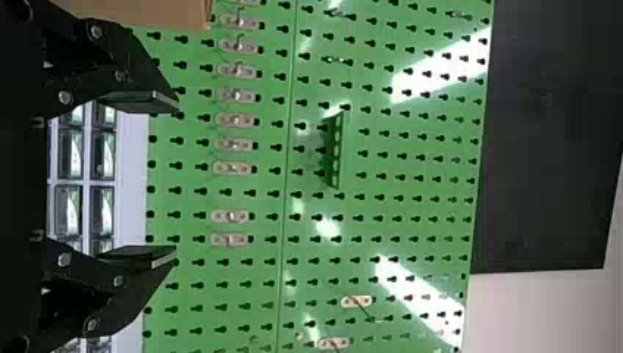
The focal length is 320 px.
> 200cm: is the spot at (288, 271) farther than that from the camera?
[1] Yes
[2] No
2
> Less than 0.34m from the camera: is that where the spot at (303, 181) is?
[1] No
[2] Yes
1
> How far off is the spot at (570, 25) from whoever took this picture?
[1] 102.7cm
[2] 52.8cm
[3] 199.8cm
1
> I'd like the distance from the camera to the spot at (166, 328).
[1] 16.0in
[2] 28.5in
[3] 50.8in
2
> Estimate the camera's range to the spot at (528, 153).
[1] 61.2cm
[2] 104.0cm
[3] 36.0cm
2
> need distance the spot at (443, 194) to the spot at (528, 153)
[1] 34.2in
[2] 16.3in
2
